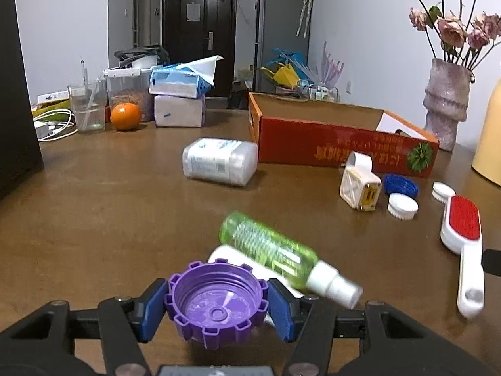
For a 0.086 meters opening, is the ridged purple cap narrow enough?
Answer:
yep
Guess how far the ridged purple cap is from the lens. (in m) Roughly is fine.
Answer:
0.14 meters
